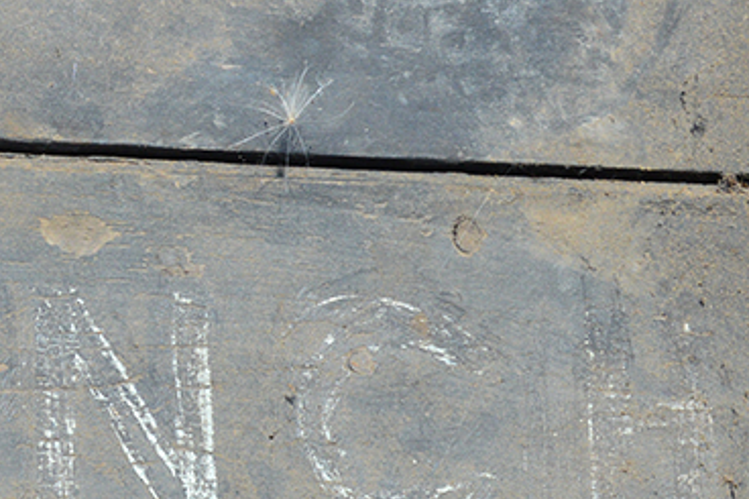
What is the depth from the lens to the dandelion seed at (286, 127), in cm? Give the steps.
Edges: (307, 69), (259, 164)
Physical size across the line of sight ~ 2.9 cm
Apparent size = sqrt((307 - 259)**2 + (164 - 69)**2) = 106 px
Focal length ~ 3870 px
Distance from the camera = focal length * physical size / apparent size = 3870 * 2.9 / 106 = 105.9 cm
